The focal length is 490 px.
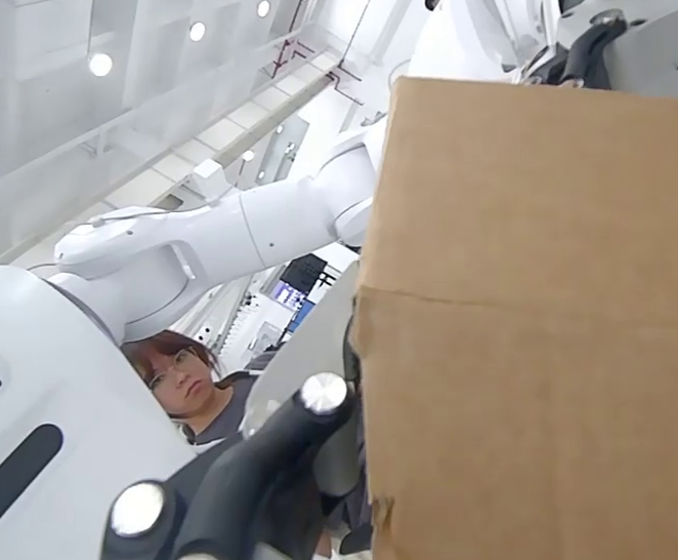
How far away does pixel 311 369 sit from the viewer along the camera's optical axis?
95 mm

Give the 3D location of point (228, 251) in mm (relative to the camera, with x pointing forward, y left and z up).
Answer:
(504, 112, 31)

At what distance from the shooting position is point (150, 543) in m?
0.073

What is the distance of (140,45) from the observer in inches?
211.19

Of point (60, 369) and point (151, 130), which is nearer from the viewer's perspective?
point (60, 369)

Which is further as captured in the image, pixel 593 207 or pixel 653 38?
pixel 653 38

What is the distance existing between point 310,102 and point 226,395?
6358 millimetres

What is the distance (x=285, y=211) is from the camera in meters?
0.478

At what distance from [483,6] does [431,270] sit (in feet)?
0.983

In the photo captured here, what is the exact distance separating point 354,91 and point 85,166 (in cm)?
347.3

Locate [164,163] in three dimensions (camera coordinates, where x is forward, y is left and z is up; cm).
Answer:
(636.3, 224.0, 151.0)

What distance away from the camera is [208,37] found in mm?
6177

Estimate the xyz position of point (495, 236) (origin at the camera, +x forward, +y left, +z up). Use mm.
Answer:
(75, -24, 7)

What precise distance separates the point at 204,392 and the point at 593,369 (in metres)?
1.093

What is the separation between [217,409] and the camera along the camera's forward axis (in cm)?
110.0

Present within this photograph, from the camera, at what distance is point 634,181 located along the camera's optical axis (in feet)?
0.276

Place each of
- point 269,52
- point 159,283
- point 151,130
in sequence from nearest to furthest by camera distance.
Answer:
point 159,283
point 151,130
point 269,52

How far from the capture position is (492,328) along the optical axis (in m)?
0.063

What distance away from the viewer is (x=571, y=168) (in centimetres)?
8.8

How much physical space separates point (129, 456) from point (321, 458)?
0.359 m

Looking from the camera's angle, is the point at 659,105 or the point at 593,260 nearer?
the point at 593,260

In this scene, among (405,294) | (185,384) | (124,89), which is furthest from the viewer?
(124,89)

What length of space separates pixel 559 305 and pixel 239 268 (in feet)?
1.538
